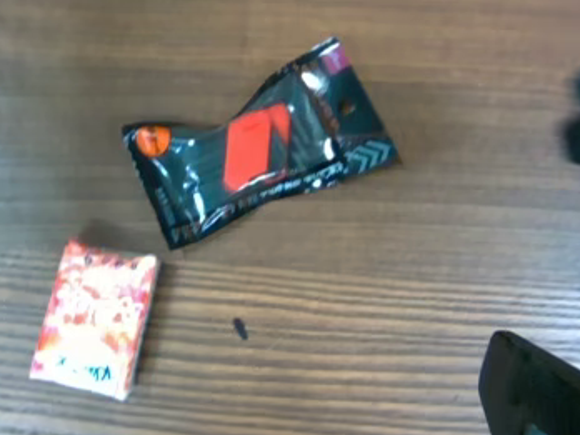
(1) Pushing it away from the image centre, which direction does the small red packet at x=87, y=350 go: left or right?
Solution: Left
(2) Moving the small red packet at x=87, y=350 away from the photo's centre by pulling: which side is the puller on, right or left?
Solution: Left
